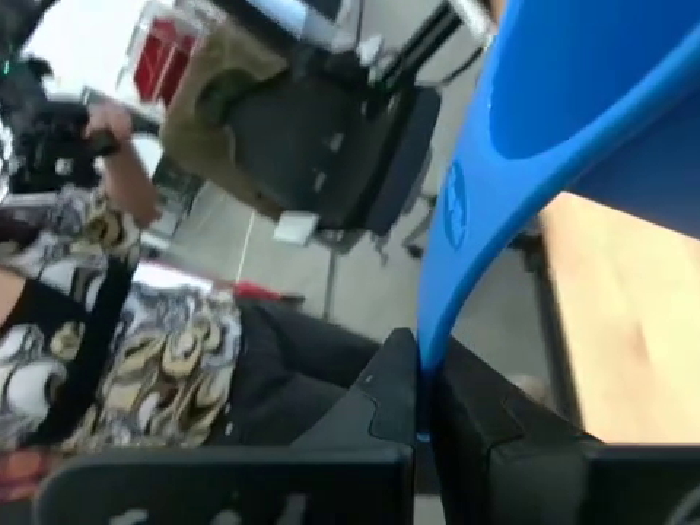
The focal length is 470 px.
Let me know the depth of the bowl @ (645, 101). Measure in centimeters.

5 cm.

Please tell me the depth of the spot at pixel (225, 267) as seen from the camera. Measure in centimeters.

428 cm.

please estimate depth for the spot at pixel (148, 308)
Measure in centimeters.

75 cm.

